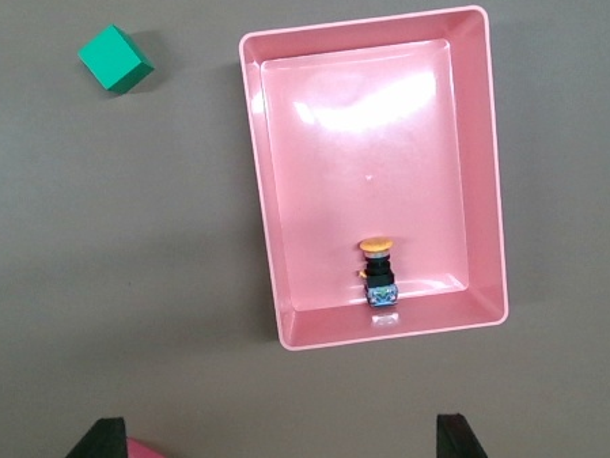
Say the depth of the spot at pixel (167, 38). Approx. 60 cm
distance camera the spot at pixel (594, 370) Approx. 67 cm
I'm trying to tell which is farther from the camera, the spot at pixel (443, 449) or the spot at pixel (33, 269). The spot at pixel (33, 269)
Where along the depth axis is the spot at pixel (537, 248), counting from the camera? Approx. 64 cm
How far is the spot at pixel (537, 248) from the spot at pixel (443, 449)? Approx. 56 cm
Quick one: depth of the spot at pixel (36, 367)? Approx. 67 cm
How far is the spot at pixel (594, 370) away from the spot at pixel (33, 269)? Approx. 72 cm
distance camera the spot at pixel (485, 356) Approx. 66 cm
